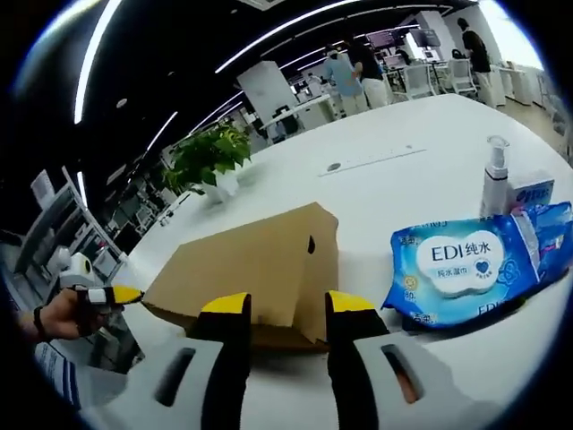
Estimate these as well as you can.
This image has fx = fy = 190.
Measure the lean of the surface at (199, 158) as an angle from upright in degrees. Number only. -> 1
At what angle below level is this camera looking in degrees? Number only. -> 30
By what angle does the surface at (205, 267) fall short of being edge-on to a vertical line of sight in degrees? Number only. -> 89
